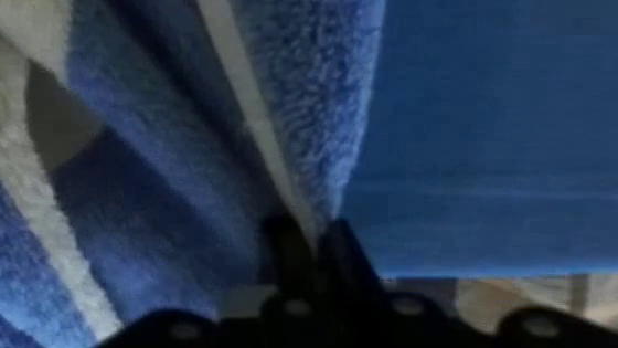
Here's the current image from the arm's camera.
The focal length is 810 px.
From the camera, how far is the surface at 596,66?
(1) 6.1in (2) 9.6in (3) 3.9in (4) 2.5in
2
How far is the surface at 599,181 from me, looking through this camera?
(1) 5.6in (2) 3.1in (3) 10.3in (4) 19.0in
3
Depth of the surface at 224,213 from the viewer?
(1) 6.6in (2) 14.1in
1
